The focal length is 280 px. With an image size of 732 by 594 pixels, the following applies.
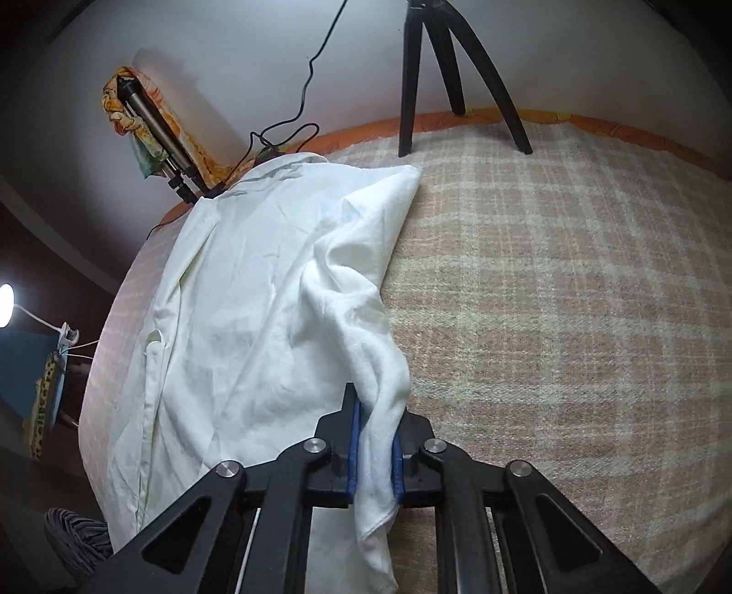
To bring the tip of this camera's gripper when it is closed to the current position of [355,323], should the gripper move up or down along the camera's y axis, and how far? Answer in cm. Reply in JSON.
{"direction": "up", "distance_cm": 3.3}

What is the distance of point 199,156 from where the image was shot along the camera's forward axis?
36.9cm

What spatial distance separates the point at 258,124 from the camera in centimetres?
34.2

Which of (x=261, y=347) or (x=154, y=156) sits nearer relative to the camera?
(x=261, y=347)

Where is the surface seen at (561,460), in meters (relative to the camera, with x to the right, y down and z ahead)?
(0.092, 0.070, 0.099)

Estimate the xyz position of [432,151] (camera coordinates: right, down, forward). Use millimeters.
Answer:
(60, -159, 233)

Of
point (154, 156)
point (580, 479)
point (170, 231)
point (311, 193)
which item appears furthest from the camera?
point (170, 231)

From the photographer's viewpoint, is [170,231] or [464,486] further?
[170,231]

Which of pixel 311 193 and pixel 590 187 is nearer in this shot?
pixel 590 187

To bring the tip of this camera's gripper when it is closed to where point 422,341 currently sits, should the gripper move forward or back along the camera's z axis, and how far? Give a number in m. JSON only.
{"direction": "forward", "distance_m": 0.025}

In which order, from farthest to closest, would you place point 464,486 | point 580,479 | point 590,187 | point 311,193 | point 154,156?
point 154,156
point 311,193
point 590,187
point 580,479
point 464,486

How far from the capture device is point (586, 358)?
11.5 cm

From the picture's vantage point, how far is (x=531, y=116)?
0.751 ft

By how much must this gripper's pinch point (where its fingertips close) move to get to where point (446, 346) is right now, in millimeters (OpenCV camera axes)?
(41, -20, 19)

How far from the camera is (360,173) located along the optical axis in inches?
9.56

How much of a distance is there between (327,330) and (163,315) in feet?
0.746

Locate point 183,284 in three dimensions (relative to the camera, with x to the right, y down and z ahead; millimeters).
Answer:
(-222, -37, 283)

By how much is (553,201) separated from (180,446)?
345 millimetres

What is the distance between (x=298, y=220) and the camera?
0.239 meters

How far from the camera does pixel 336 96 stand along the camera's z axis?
0.291 metres

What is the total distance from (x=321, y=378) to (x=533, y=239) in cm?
15.4

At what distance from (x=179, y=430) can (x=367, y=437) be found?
184 millimetres

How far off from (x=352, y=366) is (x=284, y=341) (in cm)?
6.7

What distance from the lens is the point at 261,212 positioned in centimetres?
26.7

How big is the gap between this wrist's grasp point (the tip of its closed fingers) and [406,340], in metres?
0.042

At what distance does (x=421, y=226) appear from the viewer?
0.195 meters

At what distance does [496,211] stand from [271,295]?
0.583 feet
